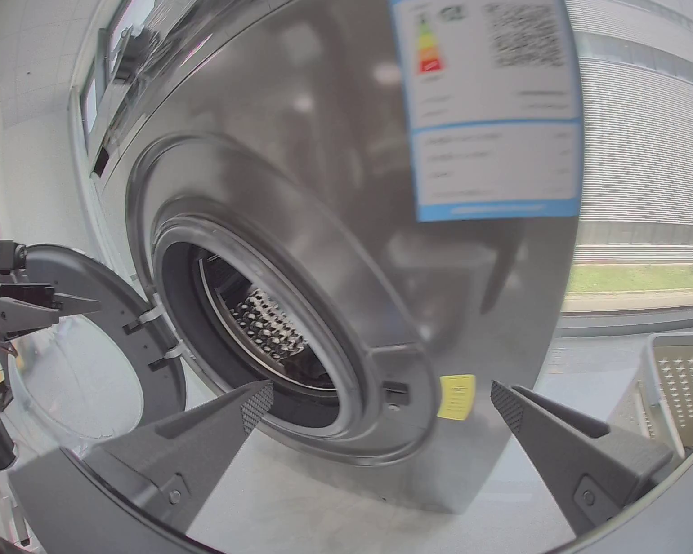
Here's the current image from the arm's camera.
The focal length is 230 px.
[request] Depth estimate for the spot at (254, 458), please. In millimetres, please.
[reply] 554 millimetres
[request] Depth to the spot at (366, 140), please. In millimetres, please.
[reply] 83 millimetres
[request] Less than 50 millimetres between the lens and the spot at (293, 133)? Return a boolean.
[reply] False
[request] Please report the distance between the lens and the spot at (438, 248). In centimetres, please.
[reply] 9.2 centimetres
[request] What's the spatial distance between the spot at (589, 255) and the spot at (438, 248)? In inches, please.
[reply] 35.1 inches
